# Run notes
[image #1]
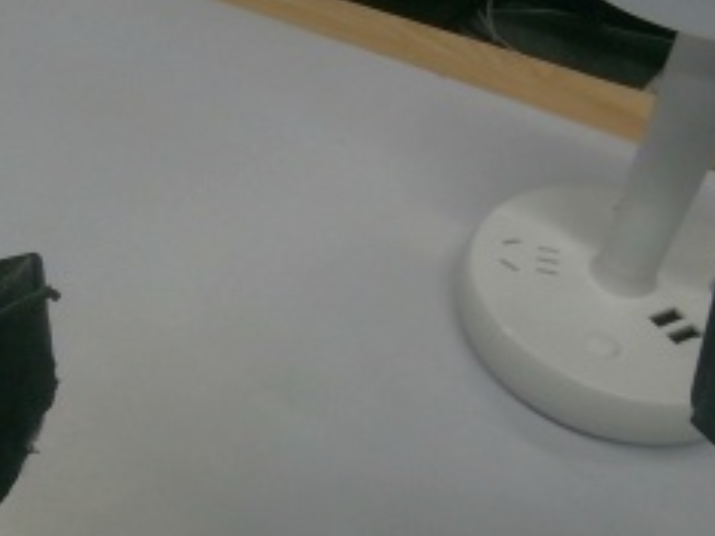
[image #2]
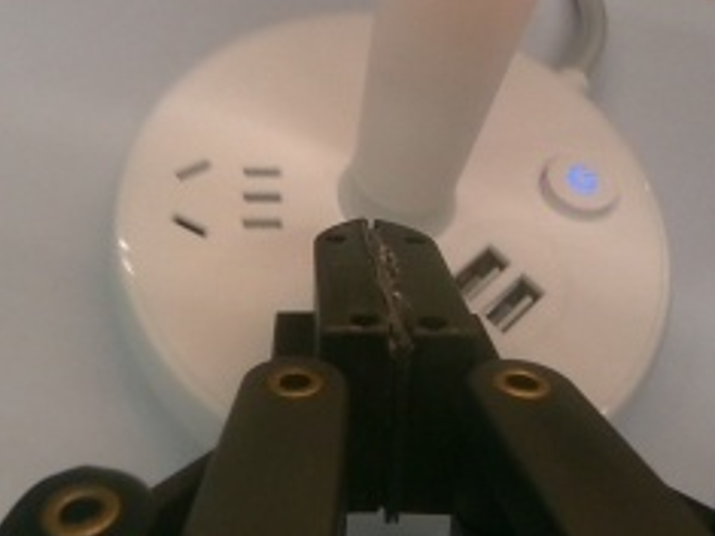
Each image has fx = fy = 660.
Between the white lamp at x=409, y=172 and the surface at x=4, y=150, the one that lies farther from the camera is the surface at x=4, y=150.
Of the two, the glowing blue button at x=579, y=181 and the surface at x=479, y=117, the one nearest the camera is the surface at x=479, y=117.
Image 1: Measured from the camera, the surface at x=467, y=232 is 0.319 m away.
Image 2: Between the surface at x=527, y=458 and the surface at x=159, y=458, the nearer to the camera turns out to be the surface at x=527, y=458.
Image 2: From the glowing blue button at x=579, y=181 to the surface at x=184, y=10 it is 0.130 m.
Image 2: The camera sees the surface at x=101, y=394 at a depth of 0.140 m.
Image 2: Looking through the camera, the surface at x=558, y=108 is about 0.158 m away.
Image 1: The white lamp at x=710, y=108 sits 0.200 m from the camera.
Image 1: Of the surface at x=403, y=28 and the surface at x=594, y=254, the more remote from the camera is the surface at x=403, y=28.
